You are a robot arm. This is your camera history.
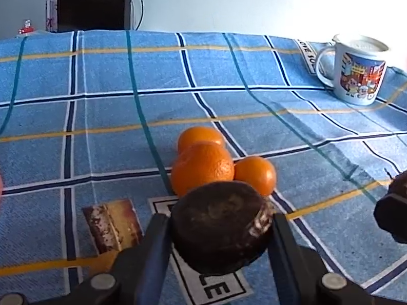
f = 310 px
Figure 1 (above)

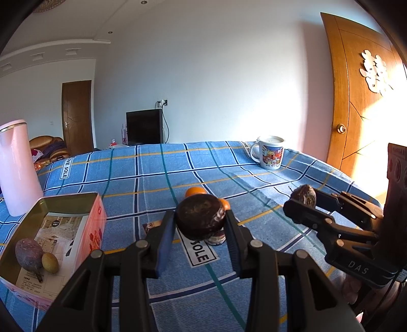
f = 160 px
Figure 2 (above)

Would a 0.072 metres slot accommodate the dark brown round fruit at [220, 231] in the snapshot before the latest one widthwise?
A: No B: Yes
B
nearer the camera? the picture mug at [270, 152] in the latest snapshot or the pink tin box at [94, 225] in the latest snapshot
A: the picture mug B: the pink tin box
B
